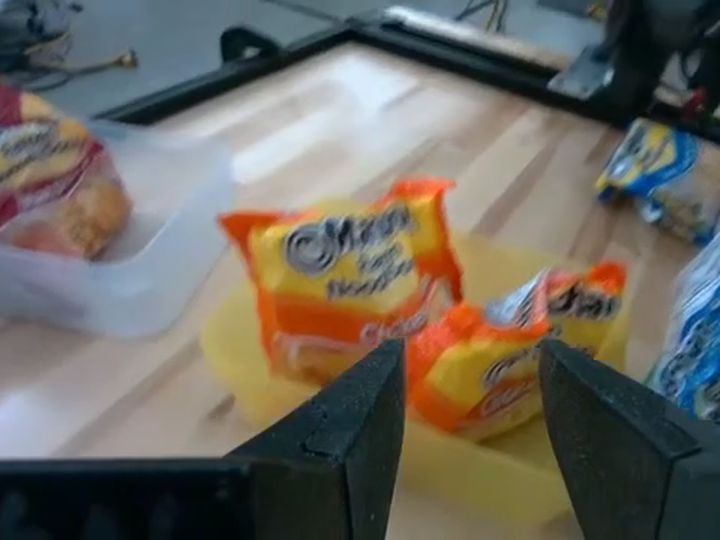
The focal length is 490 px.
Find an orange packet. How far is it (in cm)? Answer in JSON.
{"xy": [351, 263], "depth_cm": 21.4}
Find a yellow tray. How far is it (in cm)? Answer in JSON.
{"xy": [494, 477], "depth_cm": 19.4}
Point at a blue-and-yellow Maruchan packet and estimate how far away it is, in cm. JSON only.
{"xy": [671, 170], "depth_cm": 41.5}
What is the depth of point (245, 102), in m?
0.499
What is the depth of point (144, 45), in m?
2.559
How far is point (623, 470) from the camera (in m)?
0.069
